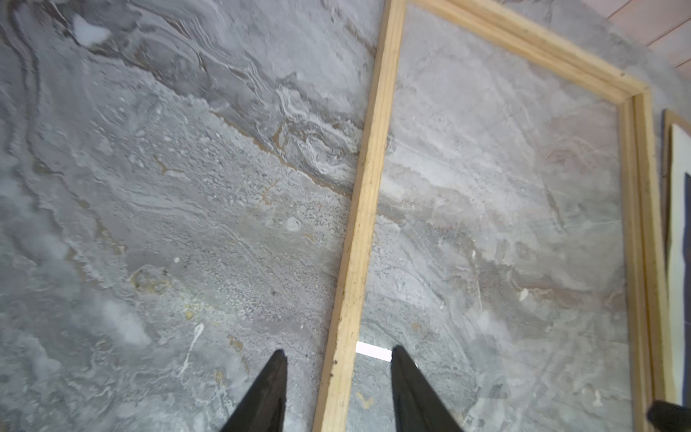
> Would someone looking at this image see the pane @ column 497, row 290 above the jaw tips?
yes
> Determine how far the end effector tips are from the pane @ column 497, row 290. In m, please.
0.187 meters
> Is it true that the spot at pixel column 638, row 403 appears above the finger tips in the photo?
no
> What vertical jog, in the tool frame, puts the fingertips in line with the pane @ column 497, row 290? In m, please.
down by 0.059 meters
